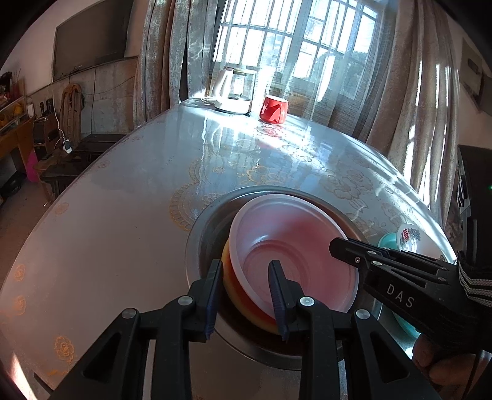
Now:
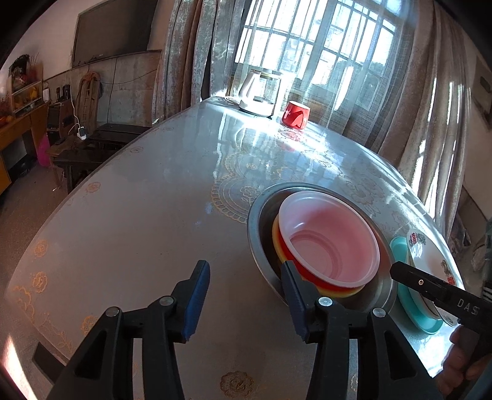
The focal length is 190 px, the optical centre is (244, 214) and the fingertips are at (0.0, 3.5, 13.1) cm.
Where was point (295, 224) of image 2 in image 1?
[254, 235]
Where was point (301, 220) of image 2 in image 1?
[261, 230]
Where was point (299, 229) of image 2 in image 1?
[260, 240]
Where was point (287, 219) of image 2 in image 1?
[242, 230]
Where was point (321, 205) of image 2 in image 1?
[283, 211]
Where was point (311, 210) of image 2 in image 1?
[271, 217]
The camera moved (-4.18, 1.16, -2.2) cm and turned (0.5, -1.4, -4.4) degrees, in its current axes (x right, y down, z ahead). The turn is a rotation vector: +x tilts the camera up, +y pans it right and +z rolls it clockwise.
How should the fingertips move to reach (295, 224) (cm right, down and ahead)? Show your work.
In image 1: (254, 235)
Lens distortion: small
With the camera's turn undone = (254, 235) rotated by (-0.5, 1.4, 4.4) degrees = (257, 238)
Parallax in x = 257 − 295 = -38 px
Pixels from centre = 257 − 244 = 13 px
Depth = (focal length × move right − pixels from centre × move ahead) ÷ parallax = (190 × (-4.18) − 13 × (-2.2)) ÷ (-38) = (-794.2 − (-28.6)) ÷ (-38) = -765.6 ÷ (-38) = 20.1 cm
Right of the camera ≈ 5.6 cm
Down from the camera ≈ 1.0 cm
From the fingertips = (right, down, depth) − fingertips = (5.6, 1.0, 20.1) − (0.0, 3.5, 13.1) = (5.6, -2.5, 7.0) cm
Between the fingers? no
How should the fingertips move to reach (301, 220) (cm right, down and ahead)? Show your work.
In image 1: (261, 230)
Lens distortion: small
With the camera's turn undone = (261, 230) rotated by (-0.5, 1.4, 4.4) degrees = (264, 233)
Parallax in x = 264 − 301 = -37 px
Pixels from centre = 264 − 244 = 20 px
Depth = (focal length × move right − pixels from centre × move ahead) ÷ parallax = (190 × (-4.18) − 20 × (-2.2)) ÷ (-37) = (-794.2 − (-44)) ÷ (-37) = -750.2 ÷ (-37) = 20.3 cm
Right of the camera ≈ 6.3 cm
Down from the camera ≈ 0.6 cm
From the fingertips = (right, down, depth) − fingertips = (6.3, 0.6, 20.3) − (0.0, 3.5, 13.1) = (6.3, -2.9, 7.2) cm
Between the fingers? no
